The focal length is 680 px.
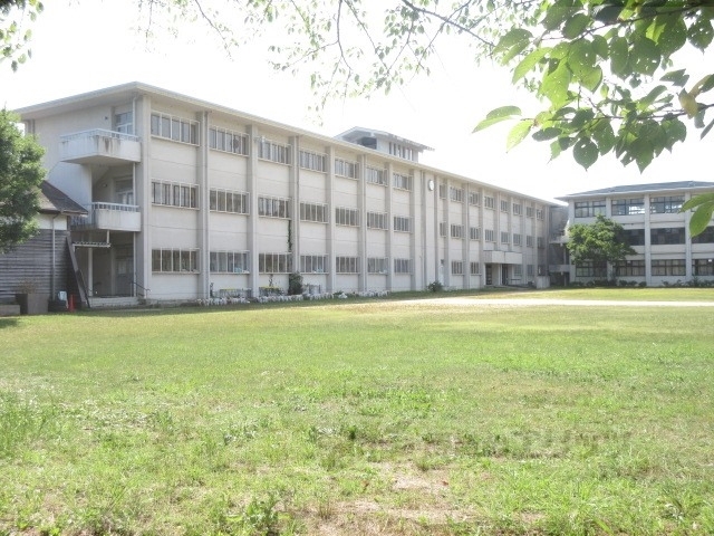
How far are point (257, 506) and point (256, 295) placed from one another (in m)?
40.6

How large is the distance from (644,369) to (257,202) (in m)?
36.1

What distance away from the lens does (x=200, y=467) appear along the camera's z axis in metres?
5.27

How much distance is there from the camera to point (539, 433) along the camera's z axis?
21.1 ft

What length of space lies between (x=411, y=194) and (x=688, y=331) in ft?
146

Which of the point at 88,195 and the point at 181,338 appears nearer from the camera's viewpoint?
the point at 181,338

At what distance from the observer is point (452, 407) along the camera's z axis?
25.6 feet

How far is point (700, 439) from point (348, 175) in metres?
49.4

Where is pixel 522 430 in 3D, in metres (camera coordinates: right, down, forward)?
(1.60, 1.57, 6.57)

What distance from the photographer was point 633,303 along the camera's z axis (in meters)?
38.8

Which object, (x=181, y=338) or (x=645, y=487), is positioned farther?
(x=181, y=338)

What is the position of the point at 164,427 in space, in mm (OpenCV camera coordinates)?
(-1924, 1589, 6797)

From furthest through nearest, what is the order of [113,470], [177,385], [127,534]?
[177,385] > [113,470] > [127,534]

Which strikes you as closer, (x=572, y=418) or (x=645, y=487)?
(x=645, y=487)

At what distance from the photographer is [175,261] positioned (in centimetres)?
3928

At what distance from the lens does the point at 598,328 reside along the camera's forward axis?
66.3ft

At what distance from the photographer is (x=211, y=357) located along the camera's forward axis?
528 inches

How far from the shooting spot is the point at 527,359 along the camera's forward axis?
12.6m

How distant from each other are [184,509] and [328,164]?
4833cm

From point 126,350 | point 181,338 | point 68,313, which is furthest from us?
point 68,313

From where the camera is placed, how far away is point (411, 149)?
213ft

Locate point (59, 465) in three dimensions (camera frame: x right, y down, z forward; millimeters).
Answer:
(-2381, 1577, 5445)

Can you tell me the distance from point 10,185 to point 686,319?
84.7 feet
